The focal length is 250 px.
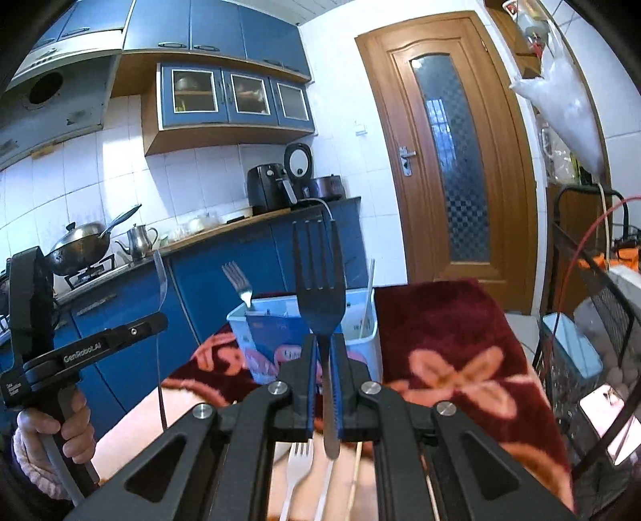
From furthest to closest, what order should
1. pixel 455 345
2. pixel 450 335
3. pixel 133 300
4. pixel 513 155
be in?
1. pixel 513 155
2. pixel 133 300
3. pixel 450 335
4. pixel 455 345

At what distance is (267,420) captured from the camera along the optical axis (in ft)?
0.21

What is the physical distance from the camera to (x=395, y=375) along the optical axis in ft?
1.01

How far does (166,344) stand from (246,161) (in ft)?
4.11

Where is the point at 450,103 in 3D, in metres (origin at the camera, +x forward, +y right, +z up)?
(0.959, 0.718, 0.969)

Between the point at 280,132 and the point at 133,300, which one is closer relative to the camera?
the point at 133,300

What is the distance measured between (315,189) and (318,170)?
1.024 ft

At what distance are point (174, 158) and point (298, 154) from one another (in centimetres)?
81.2

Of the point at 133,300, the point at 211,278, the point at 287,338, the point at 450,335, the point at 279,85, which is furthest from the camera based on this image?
the point at 279,85

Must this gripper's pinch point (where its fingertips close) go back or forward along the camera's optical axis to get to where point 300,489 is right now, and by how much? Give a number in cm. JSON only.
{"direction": "forward", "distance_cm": 3.3}

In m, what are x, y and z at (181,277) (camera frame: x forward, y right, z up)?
(0.719, -0.460, 0.004)

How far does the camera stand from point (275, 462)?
7.71 inches

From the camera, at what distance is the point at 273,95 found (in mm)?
1188

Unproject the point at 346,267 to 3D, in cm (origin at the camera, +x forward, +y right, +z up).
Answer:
(150.5, 15.7, 6.9)

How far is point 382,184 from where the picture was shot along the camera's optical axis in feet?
4.69

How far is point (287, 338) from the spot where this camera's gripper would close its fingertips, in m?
0.15

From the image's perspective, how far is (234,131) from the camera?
1101 mm

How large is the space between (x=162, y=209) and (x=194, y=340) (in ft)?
2.47

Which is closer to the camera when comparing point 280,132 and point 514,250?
point 514,250

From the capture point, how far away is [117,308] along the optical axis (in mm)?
545

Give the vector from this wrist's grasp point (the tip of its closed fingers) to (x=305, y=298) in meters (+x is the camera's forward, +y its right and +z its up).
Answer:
(0.002, -0.010, 0.026)

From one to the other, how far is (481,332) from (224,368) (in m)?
0.44

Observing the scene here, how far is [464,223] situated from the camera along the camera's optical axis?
1211 millimetres

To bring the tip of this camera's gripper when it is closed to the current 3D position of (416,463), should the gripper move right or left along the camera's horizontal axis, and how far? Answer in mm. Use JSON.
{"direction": "right", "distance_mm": 23}

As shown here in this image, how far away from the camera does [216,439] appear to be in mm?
61

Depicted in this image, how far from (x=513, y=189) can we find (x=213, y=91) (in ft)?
5.41

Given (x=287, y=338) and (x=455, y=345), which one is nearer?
(x=287, y=338)
